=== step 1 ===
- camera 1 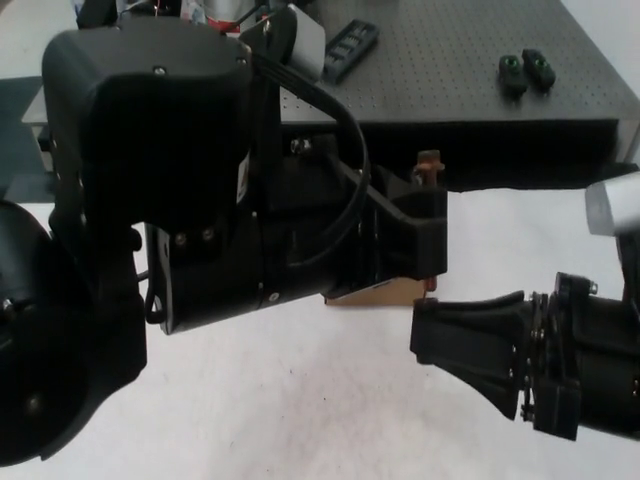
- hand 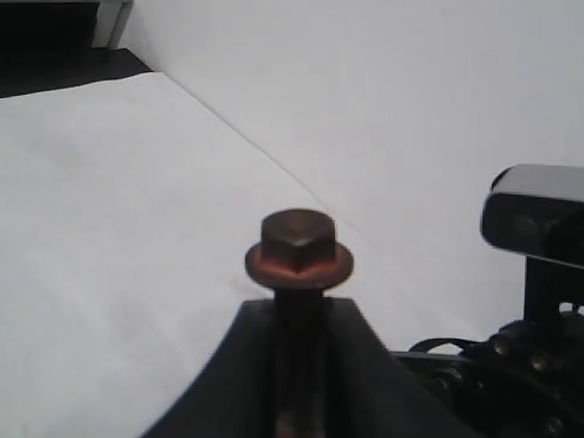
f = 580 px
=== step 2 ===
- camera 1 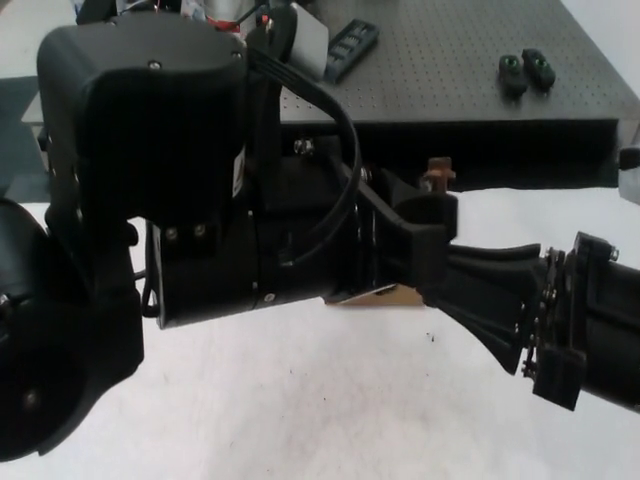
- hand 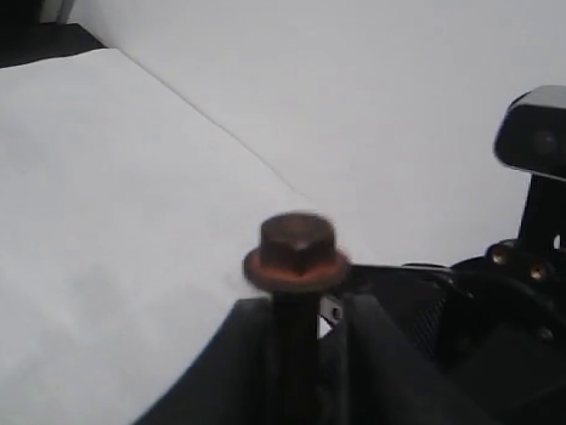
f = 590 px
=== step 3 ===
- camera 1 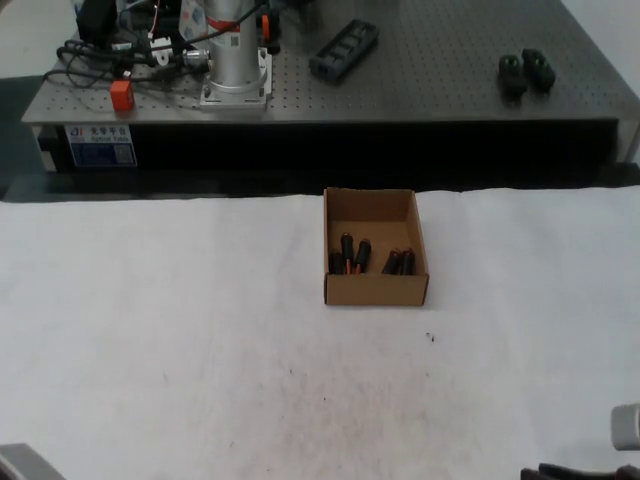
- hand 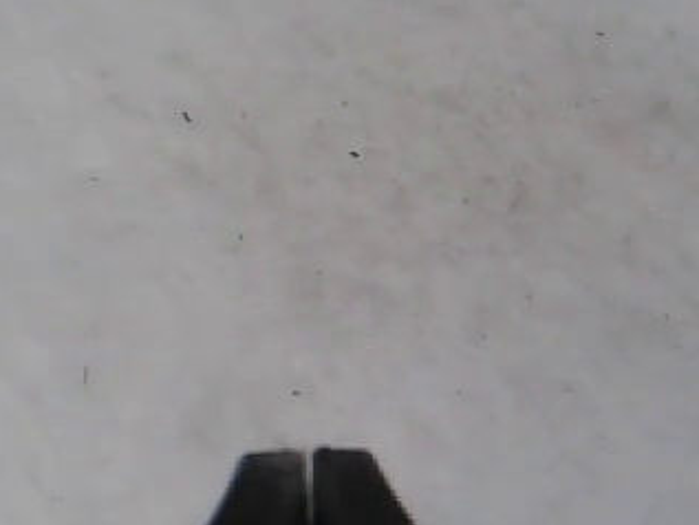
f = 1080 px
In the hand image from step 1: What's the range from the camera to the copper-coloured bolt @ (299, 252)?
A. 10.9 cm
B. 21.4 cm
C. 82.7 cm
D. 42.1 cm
A
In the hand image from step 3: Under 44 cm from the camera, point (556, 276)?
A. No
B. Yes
B
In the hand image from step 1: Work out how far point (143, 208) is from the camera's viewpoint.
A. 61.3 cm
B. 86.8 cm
A
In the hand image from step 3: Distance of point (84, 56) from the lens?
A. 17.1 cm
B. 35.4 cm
B
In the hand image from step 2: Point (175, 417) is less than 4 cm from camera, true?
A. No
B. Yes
A
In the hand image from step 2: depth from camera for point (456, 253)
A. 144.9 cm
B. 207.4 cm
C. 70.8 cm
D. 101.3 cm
C
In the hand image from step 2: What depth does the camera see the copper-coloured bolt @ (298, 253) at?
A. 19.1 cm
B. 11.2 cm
B
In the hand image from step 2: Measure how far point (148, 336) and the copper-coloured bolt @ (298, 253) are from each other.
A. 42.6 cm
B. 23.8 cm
A
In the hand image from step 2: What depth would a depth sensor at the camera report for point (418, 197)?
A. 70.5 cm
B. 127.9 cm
A
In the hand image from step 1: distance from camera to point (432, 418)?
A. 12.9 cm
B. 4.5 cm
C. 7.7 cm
C
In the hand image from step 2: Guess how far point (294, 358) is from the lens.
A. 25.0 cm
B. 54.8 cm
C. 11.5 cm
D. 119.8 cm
C
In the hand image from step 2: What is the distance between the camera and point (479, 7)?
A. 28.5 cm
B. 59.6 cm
B
